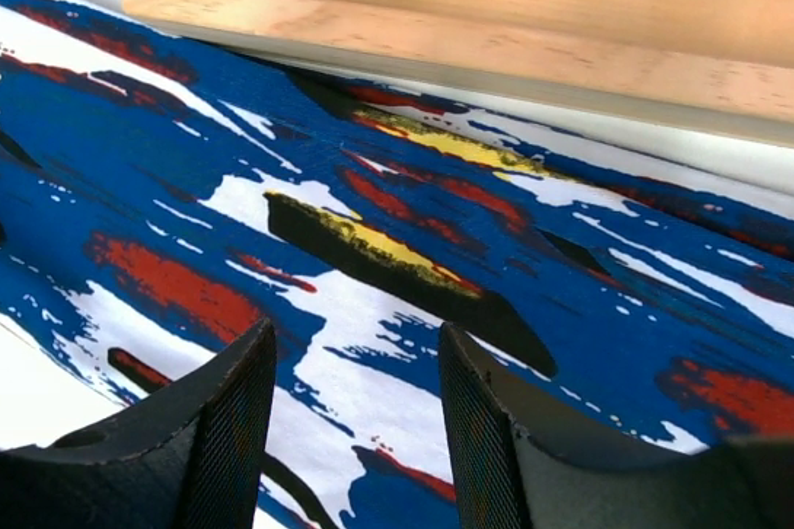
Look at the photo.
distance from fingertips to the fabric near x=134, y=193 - 0.184 m
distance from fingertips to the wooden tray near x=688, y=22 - 0.181 m
